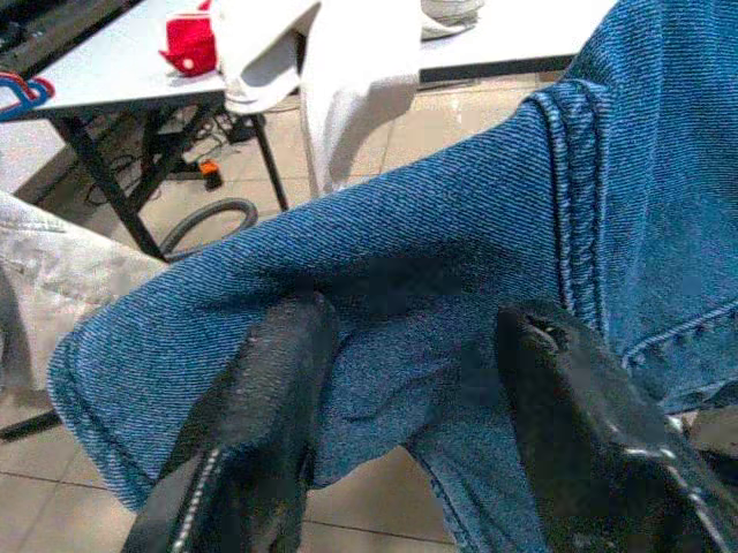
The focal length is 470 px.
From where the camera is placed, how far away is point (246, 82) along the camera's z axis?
0.489 metres

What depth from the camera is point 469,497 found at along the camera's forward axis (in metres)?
0.147

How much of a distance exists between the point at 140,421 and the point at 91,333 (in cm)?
2.1

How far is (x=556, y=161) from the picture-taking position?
8.4 cm

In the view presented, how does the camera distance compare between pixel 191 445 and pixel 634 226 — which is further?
pixel 634 226

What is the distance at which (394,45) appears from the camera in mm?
524

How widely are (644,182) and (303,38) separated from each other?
0.546m

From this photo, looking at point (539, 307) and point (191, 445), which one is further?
point (539, 307)

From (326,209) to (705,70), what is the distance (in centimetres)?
8.7

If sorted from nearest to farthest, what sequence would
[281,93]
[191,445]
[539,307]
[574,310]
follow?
[191,445], [539,307], [574,310], [281,93]

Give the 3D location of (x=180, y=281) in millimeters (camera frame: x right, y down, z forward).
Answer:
(-39, 1, 95)

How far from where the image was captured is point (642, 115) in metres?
0.091

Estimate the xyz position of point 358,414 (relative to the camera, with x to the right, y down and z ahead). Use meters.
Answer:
(-0.004, 0.033, 0.115)

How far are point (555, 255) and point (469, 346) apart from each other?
2.9 cm

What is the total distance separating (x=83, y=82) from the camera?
665mm

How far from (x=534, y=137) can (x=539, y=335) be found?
35mm

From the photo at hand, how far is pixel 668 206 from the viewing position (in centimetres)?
10.6

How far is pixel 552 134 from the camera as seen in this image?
8.2cm

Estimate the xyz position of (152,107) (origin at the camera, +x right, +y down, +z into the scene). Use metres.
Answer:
(-0.283, -0.221, 0.597)

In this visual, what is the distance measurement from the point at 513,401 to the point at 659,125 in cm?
6.5

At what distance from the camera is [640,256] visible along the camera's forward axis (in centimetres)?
10.7

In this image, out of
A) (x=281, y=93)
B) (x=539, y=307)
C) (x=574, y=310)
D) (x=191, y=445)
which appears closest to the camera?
(x=191, y=445)

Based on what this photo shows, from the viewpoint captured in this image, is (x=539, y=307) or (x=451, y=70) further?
(x=451, y=70)
